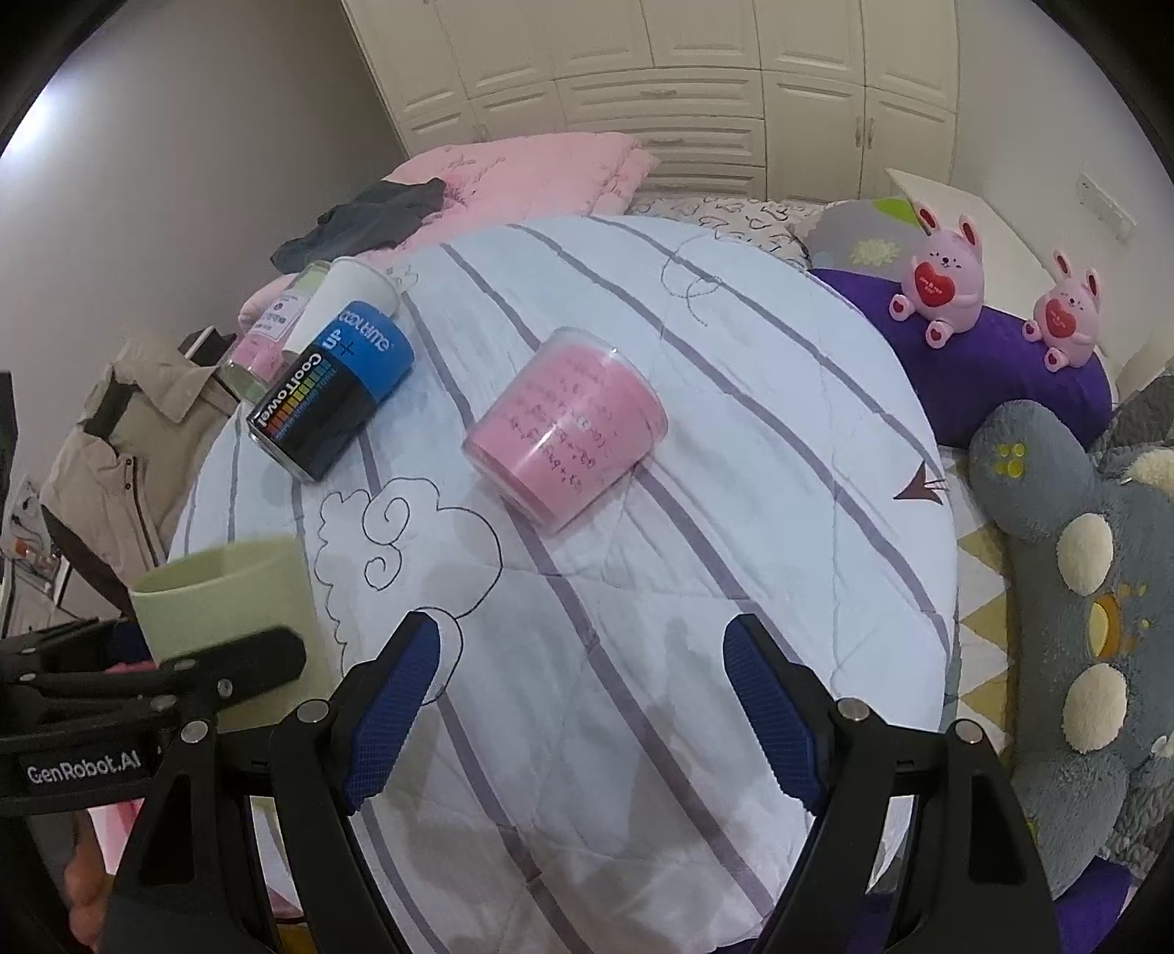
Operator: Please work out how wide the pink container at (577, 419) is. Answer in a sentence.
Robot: The span of the pink container at (577, 419) from edge to edge is 2.8 inches.
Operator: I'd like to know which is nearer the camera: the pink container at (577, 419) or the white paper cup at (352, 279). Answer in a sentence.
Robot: Looking at the pink container at (577, 419) and the white paper cup at (352, 279), the camera sits closer to the pink container.
